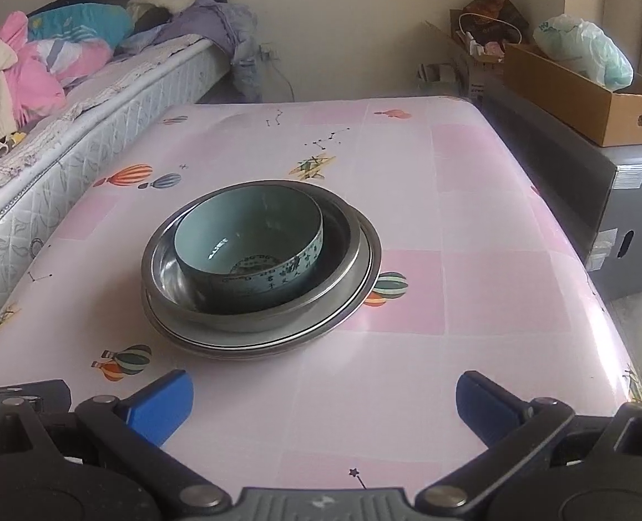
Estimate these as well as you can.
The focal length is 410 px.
### Depth estimate for pixel [347, 290], please.
28.5 cm

### From where the camera sits, does pixel [134, 324] lie nearer than pixel [517, 328]? (Y/N)
N

### Check: pixel [564, 306] nearer than 20 cm to camera? (Y/N)
N

### Which is more close to camera, pixel [428, 211] or pixel [215, 480]?
pixel [215, 480]

### What's the range from the camera to pixel [223, 118]?
70.4 cm

### Can you measure pixel [134, 324] to pixel [347, 290]?
19.7 cm

